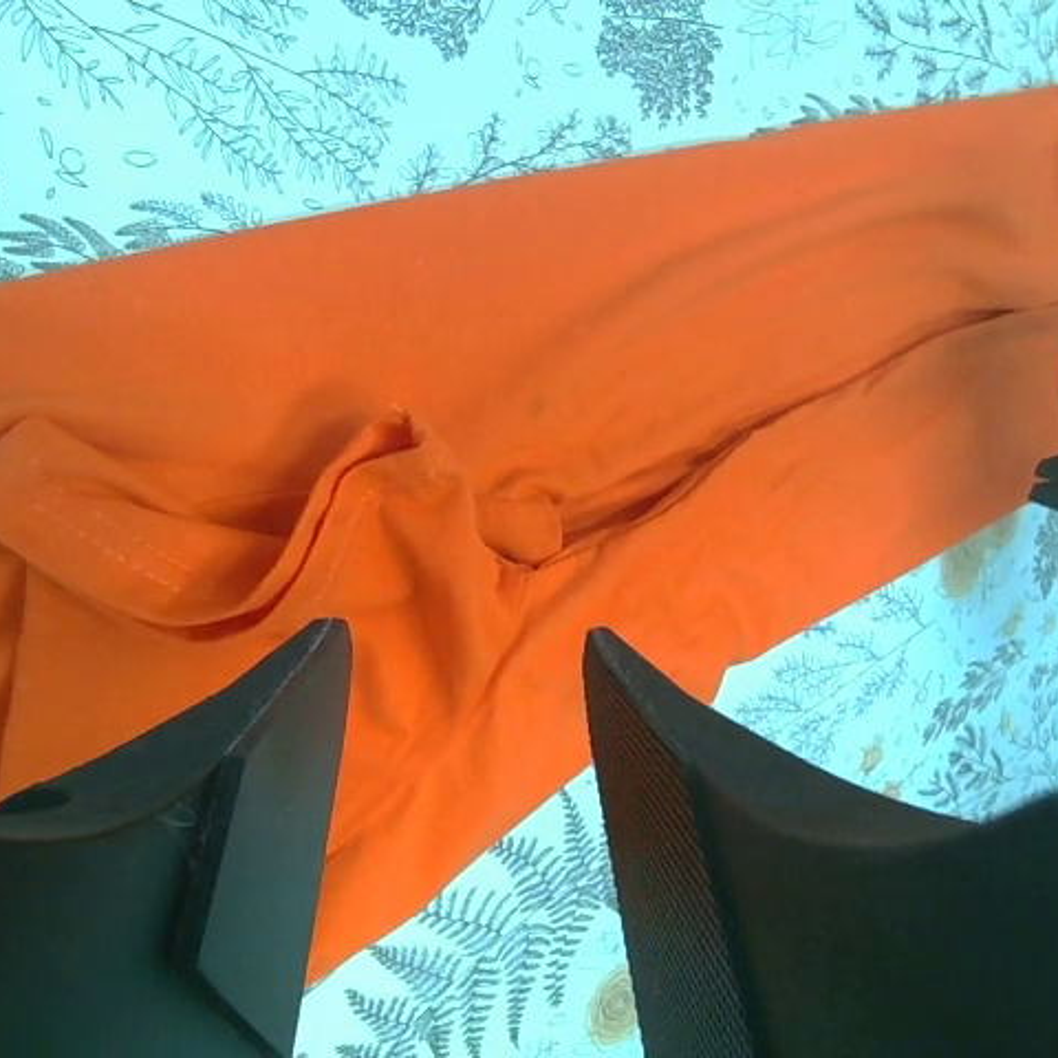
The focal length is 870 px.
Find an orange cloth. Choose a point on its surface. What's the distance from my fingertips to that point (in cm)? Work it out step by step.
Where the fingertips would meet: at (459, 641), depth ≈ 14.9 cm
Orange cloth: at (713, 386), depth ≈ 33.1 cm
Ahead = object depth − fingertip depth = 33.1 − 14.9 = 18.2 cm
Right of the fingertips ≈ 9.5 cm
Down from the fingertips ≈ -7.5 cm
Straight-line distance = √(ahead² + right² + down²) = √(18.2² + 9.5² + (-7.5)²) = 21.9 cm
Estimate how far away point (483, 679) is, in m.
0.27
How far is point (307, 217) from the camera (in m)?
0.24
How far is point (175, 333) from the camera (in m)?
0.23
